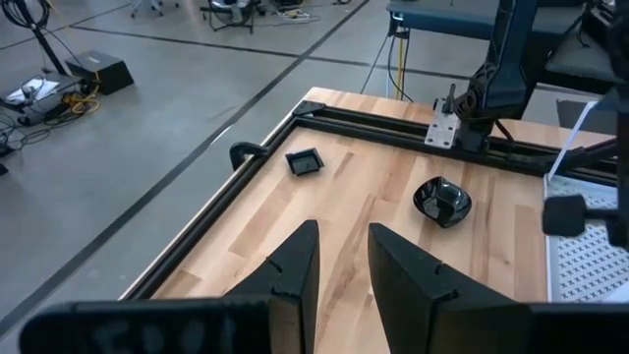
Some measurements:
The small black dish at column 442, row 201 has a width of 0.082m.
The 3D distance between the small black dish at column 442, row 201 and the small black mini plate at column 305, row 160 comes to 0.259m.
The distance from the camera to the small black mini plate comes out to 0.615m.
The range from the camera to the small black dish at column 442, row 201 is 0.498m.
